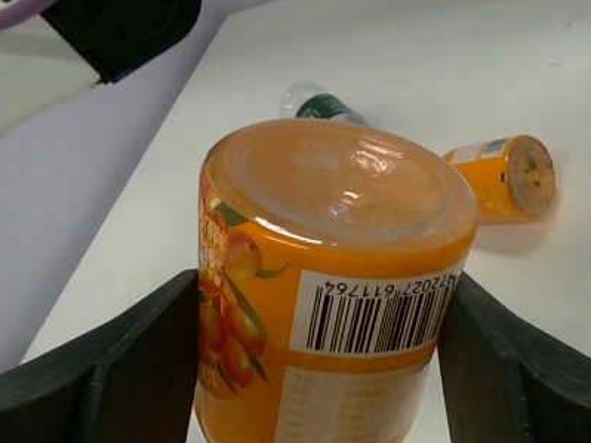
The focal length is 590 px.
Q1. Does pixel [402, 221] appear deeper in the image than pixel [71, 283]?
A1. No.

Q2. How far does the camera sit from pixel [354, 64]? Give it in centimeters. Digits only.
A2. 72

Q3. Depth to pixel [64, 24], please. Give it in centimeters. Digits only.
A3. 25

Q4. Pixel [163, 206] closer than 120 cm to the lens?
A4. Yes.

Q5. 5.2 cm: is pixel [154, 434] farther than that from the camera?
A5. Yes.

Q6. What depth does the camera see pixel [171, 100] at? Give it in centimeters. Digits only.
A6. 101

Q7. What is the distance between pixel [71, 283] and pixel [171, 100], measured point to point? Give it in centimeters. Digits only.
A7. 35

